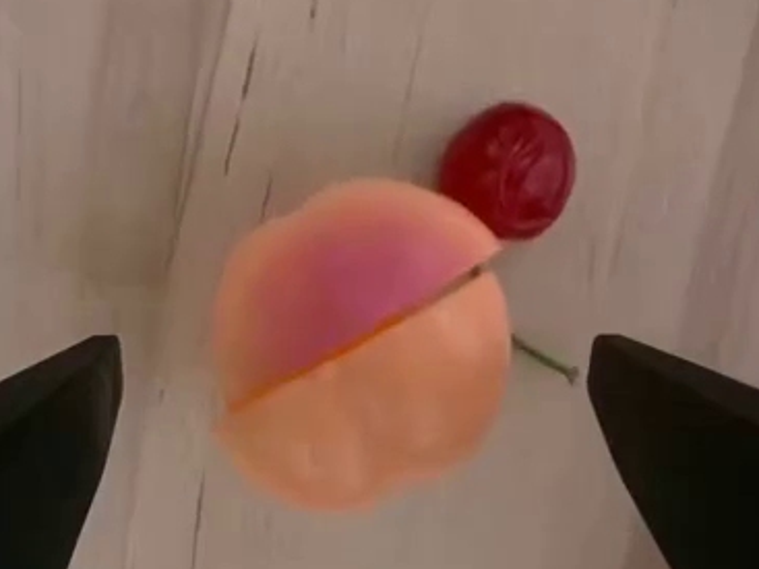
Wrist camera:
Prompt: Moving the tiny red cherry at (x=507, y=160) which way, left or right, would make it more off-centre in the picture?
Response: right

Prompt: If a laser pointer's dot moved from the peach to the tiny red cherry at (x=507, y=160) on a screen displaying this picture, would it travel right or left?
Response: right

